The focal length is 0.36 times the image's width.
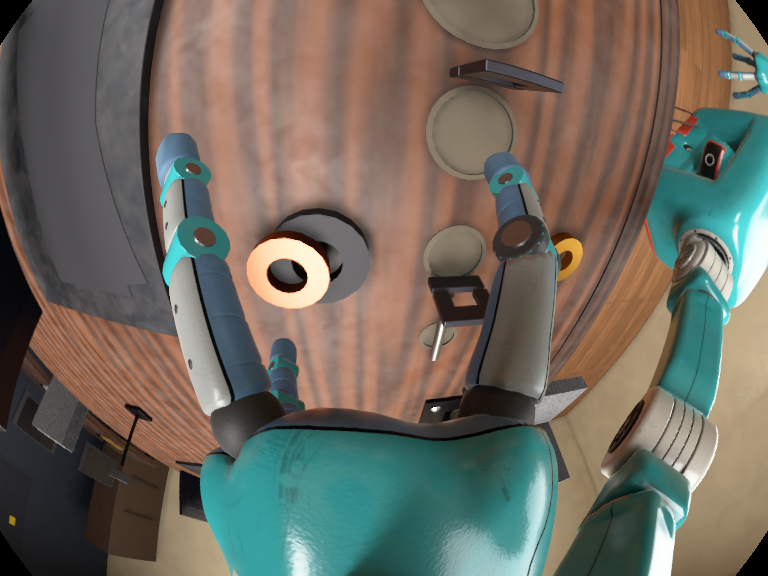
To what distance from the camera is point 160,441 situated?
30.41 inches

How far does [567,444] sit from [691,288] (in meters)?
4.141

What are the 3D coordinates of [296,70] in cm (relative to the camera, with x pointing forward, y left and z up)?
(18.8, 8.1, 20.1)

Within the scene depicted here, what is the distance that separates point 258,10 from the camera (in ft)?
0.457

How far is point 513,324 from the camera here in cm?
4.9

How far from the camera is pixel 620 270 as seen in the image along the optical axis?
1.249 feet

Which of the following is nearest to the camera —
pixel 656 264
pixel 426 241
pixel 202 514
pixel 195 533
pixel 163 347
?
pixel 426 241

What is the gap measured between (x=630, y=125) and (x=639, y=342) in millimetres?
3199

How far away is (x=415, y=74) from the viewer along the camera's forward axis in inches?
7.96

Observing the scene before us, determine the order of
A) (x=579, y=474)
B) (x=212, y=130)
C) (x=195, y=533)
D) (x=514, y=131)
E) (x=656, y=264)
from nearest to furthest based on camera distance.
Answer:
1. (x=212, y=130)
2. (x=514, y=131)
3. (x=656, y=264)
4. (x=195, y=533)
5. (x=579, y=474)

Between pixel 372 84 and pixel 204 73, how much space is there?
17.2 centimetres

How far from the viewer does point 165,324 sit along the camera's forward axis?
1.115 ft

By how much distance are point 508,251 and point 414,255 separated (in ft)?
0.896

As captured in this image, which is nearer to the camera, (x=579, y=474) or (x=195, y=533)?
(x=195, y=533)

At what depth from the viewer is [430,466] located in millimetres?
30

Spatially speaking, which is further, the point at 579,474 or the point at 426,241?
the point at 579,474

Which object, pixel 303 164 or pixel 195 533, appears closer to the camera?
pixel 303 164

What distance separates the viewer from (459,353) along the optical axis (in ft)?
1.540

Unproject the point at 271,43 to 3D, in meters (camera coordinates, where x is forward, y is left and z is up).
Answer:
(0.166, 0.104, 0.226)

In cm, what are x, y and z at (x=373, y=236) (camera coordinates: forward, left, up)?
(31.0, 1.2, 5.9)

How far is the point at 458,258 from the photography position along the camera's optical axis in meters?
0.338

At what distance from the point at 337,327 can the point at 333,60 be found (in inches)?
13.39

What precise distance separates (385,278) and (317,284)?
0.091 metres
